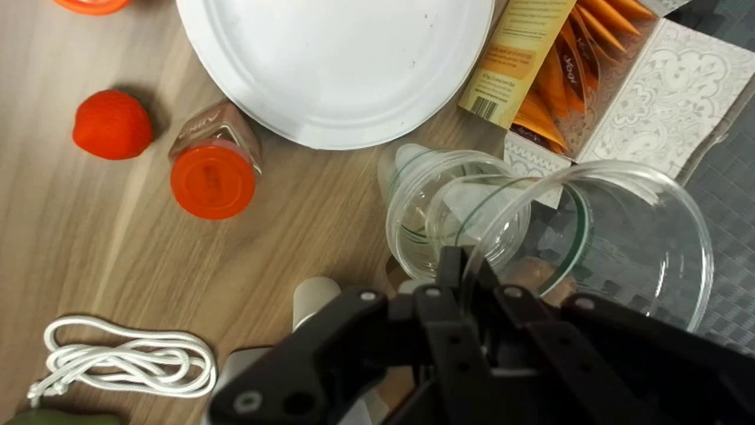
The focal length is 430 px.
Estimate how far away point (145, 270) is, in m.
0.36
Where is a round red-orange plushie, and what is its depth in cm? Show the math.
Position in the image: (114, 134)
Edge pixels: (104, 158), (125, 93)
Apparent size = √((125 − 104)² + (158 − 93)²) = 68 px
True size ≈ 4.4 cm
Distance = focal length × true size ÷ apparent size = 430 × 4.4 ÷ 68 = 27.8 cm
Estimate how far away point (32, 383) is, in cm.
38.1
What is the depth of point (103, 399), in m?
0.41
